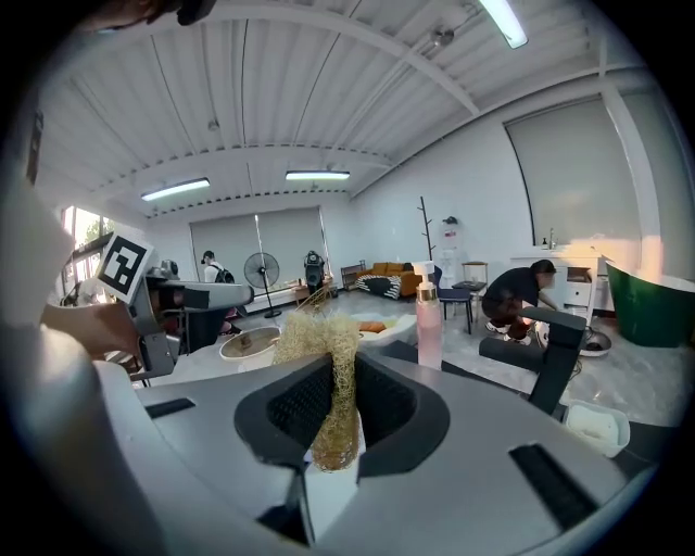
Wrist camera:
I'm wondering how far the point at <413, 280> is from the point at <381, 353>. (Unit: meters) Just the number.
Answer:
2.67
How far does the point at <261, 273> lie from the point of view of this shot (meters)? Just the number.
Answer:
3.33
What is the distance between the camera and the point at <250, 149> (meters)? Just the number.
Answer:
1.86
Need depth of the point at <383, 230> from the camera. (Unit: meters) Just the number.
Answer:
3.84
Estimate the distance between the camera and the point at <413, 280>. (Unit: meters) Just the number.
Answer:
2.87
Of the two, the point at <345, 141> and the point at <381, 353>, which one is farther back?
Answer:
point at <345, 141>
